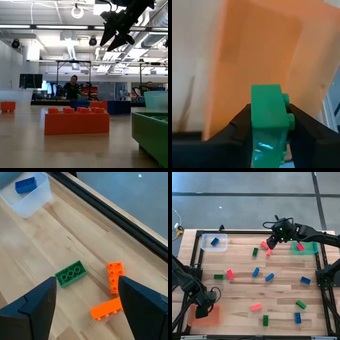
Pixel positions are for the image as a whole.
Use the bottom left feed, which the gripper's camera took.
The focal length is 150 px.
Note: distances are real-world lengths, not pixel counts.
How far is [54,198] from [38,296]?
0.422m

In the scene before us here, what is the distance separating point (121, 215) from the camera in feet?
1.257

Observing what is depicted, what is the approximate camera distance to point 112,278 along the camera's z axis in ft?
1.026

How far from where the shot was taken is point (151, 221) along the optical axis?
4.433ft

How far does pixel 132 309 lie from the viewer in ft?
0.282

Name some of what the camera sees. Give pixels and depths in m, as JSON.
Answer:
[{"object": "green block", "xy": [70, 273], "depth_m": 0.332}]

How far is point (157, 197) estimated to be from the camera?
1.444 m

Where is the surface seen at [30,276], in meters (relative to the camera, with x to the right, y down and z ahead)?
(-0.127, 0.050, 0.355)

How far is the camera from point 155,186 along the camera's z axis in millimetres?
1501

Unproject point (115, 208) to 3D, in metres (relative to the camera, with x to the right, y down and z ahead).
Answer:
(0.081, -0.124, 0.397)

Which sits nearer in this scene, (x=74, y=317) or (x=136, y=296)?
(x=136, y=296)

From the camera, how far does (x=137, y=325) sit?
81mm

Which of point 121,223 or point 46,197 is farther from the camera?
point 46,197

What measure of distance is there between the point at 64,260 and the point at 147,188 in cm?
148.0

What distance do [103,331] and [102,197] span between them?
33.3cm

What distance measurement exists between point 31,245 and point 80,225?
0.139 meters

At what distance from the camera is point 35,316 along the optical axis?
6.4 centimetres

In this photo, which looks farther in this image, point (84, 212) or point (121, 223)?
point (84, 212)
